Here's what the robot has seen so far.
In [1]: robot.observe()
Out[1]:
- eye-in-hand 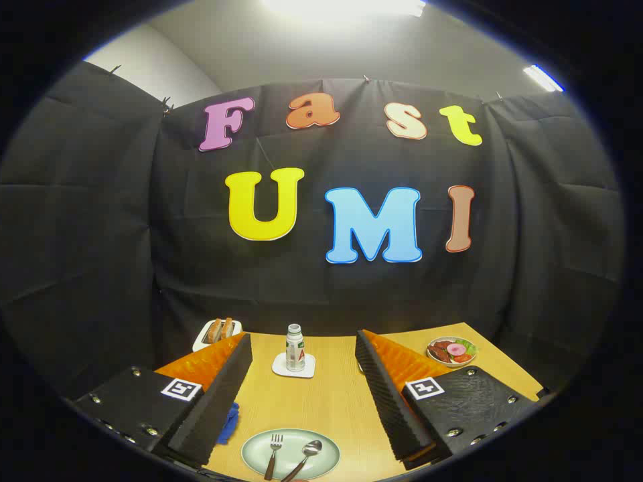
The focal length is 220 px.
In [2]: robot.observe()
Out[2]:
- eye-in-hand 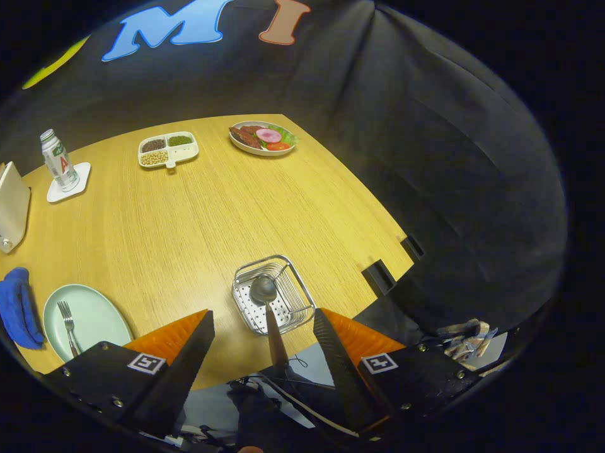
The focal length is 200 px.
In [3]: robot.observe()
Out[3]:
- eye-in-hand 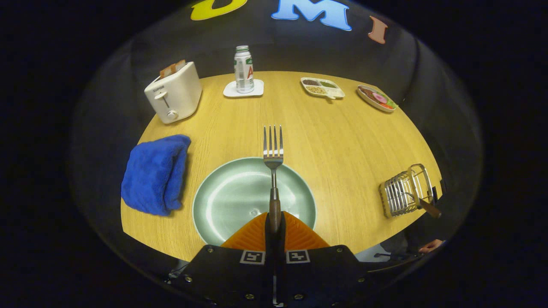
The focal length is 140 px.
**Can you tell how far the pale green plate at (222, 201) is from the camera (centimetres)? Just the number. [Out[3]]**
20.5

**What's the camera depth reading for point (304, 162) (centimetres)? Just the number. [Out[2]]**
58.9

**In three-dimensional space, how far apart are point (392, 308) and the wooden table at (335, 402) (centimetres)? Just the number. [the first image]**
47.4

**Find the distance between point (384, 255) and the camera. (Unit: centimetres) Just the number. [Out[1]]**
74.9

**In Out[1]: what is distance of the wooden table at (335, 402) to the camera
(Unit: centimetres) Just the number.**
41.7

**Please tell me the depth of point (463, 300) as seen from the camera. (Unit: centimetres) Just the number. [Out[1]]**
79.2

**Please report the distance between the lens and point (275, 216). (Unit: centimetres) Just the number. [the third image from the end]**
72.7

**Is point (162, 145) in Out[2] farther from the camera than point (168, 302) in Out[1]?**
No.

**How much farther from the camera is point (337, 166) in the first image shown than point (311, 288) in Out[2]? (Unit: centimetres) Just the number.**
37.2

